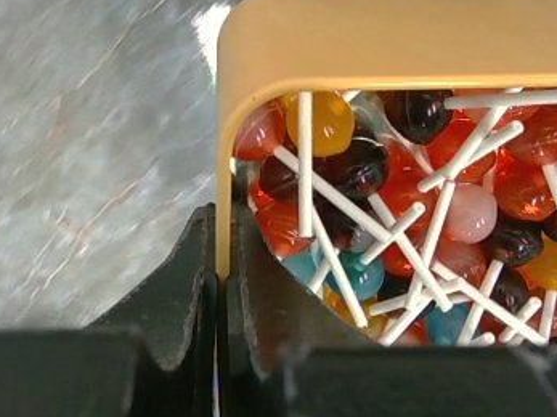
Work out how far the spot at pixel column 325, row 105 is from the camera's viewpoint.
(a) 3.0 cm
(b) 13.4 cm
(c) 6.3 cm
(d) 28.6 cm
(b)
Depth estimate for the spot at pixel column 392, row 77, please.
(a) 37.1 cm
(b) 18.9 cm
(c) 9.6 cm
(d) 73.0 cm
(c)
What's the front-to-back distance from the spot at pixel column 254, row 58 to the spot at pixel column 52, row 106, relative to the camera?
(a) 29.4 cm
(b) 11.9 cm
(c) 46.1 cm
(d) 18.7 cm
(b)
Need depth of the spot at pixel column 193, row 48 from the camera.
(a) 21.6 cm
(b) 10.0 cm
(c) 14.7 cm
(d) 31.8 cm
(a)
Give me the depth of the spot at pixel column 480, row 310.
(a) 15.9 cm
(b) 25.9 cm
(a)
